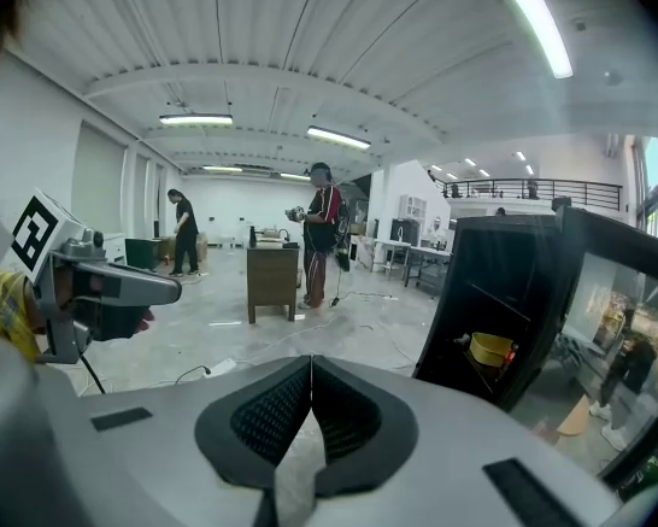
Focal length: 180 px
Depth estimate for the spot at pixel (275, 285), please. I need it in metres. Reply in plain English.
About 1.66 m.

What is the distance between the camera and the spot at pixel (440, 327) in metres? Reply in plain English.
0.52 m, roughly.

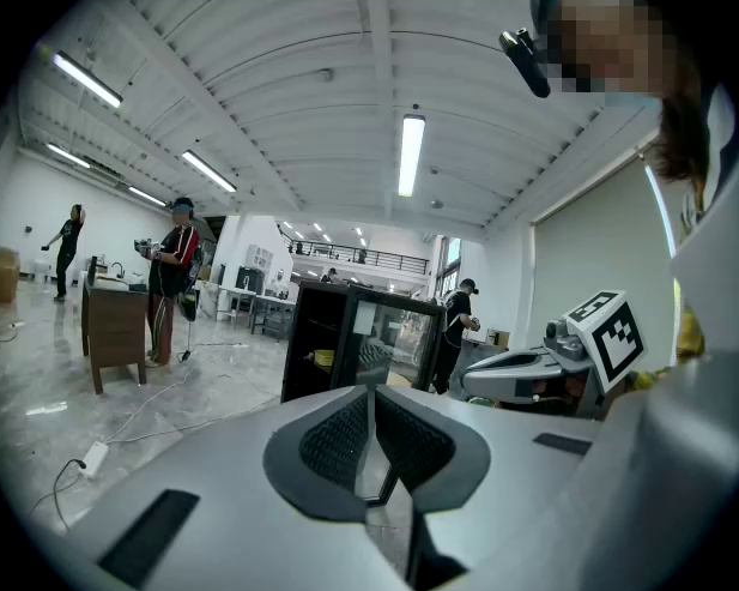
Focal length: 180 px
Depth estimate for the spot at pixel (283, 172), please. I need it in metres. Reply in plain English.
About 2.59 m.

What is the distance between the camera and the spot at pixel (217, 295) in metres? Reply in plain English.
3.53 m, roughly.

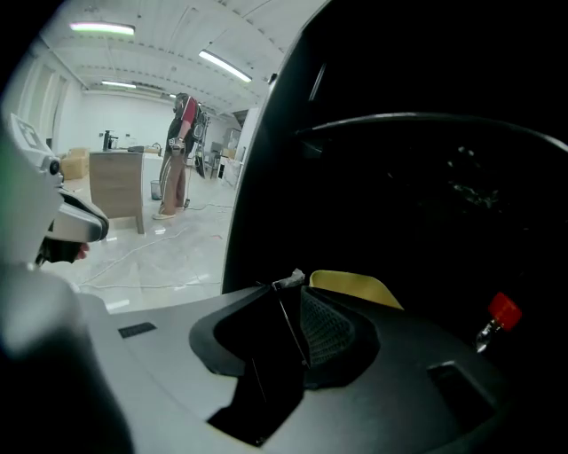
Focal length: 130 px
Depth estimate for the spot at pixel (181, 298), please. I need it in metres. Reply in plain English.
About 0.67 m.

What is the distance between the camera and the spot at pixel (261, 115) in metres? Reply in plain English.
0.11 m, roughly.

